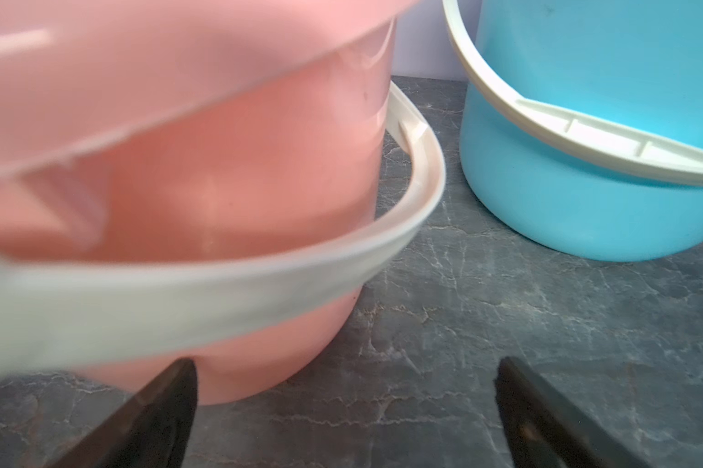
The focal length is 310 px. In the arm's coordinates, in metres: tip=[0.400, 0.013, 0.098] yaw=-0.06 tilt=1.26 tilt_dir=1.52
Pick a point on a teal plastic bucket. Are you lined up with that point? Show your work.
Teal plastic bucket: pixel (627, 24)
Spot straight below the gripper: (346, 437)
Offset right in the image ≈ 0.110 m
Offset up in the image ≈ 0.091 m
Image right, in the arm's axes = (cos(yaw), sin(yaw)) = (cos(-0.06), sin(-0.06)) = (0.998, -0.060)
Image up, in the arm's axes = (-sin(yaw), cos(yaw)) = (0.060, 0.998)
Move = offset right × image right + offset up × image up = 0.110 × (0.998, -0.060) + 0.091 × (0.060, 0.998) = (0.115, 0.084) m
Goal = tip + move = (0.400, 0.013) + (0.115, 0.084) = (0.515, 0.097) m
Distance to move = √(0.115² + 0.084²) = 0.142 m
Lined up (within 0.02 m)? 0.142 ≥ 0.02, so no
